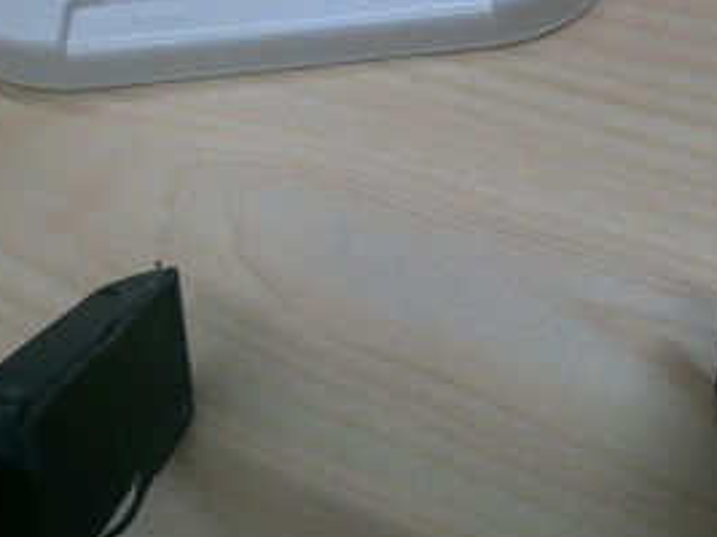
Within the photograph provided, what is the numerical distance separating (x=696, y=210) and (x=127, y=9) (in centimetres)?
12.8

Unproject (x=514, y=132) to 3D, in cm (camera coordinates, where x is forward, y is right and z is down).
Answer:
(12.1, 3.3, -2.9)

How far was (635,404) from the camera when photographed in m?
0.10

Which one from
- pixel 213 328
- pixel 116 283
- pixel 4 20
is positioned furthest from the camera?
pixel 4 20

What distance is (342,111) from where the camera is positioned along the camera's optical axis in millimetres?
127

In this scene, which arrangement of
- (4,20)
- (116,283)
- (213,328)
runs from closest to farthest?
(116,283) → (213,328) → (4,20)

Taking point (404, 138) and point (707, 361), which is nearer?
point (707, 361)

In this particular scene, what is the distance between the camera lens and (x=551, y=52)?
0.429 ft

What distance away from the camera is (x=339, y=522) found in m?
0.09

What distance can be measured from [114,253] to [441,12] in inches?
3.32

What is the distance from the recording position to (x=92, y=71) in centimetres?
13.0

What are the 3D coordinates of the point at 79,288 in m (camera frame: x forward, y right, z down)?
(0.112, -0.051, 0.004)

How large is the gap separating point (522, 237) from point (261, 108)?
63 millimetres

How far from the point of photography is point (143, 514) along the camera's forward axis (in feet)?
0.31

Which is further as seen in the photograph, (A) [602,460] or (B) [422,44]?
(B) [422,44]

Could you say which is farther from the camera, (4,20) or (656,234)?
(4,20)

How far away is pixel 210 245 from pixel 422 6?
0.226ft

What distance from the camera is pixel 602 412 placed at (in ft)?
0.31

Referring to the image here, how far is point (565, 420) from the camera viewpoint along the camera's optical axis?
0.309 feet

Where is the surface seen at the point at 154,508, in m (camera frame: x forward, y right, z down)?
(0.093, -0.031, 0.037)

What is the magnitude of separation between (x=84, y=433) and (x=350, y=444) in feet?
0.14

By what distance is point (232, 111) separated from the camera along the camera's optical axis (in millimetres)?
129
